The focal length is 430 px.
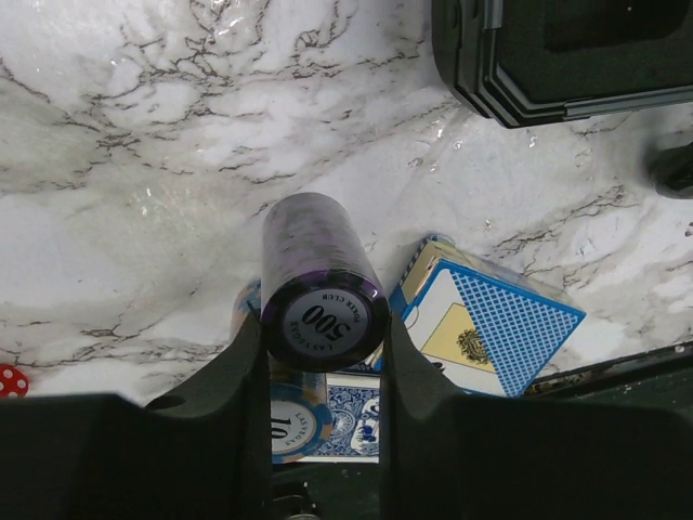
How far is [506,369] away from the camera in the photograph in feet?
0.72

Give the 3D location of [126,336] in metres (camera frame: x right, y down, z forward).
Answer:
(-0.106, 0.034, 0.199)

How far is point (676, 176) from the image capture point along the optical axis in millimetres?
173

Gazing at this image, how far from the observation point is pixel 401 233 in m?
0.19

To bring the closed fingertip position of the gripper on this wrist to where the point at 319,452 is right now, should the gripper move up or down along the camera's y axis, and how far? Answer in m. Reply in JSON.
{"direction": "down", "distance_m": 0.084}

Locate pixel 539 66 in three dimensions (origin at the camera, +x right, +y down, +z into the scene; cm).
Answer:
(5.2, -5.4, 11.5)

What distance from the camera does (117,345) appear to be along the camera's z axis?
0.20 metres

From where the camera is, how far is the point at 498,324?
20.1 cm

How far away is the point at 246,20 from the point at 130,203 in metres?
0.08

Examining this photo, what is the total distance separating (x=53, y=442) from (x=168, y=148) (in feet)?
0.47

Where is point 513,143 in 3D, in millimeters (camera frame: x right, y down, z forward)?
(70, -52, 180)

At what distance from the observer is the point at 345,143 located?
169 millimetres

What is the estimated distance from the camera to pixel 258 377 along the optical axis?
0.333ft

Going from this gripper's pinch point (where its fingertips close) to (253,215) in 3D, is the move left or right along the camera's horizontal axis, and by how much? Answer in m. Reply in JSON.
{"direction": "left", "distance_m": 0.034}

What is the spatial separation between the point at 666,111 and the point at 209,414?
0.712 feet

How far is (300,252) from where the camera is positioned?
0.432 ft

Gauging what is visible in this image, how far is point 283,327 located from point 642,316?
8.84 inches

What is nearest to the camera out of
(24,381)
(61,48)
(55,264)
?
(61,48)

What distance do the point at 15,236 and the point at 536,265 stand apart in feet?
0.77

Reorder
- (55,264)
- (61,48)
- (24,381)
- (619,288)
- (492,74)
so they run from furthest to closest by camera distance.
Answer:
(619,288) > (24,381) > (55,264) > (61,48) > (492,74)

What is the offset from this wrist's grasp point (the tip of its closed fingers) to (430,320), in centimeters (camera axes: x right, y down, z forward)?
(4.3, 0.6, 4.5)

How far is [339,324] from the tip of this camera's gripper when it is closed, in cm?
2.1

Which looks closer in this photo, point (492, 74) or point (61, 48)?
point (492, 74)

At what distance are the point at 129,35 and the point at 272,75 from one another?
0.05m

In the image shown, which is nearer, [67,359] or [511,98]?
[511,98]

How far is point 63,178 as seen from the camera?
0.525ft
